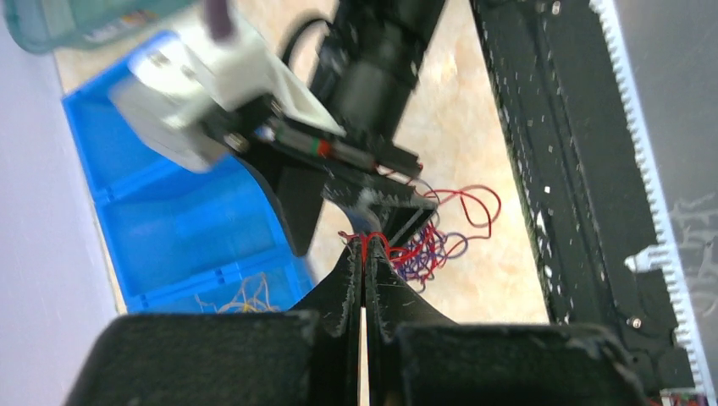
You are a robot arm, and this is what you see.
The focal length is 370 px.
- pixel x=359, y=87 or pixel x=255, y=216 in front: pixel x=359, y=87
- pixel x=233, y=90 or pixel x=256, y=255 in front: pixel x=233, y=90
- pixel x=273, y=23 or pixel x=505, y=117 in front: pixel x=505, y=117
- sensor-to-pixel x=94, y=269 distance: 673 mm
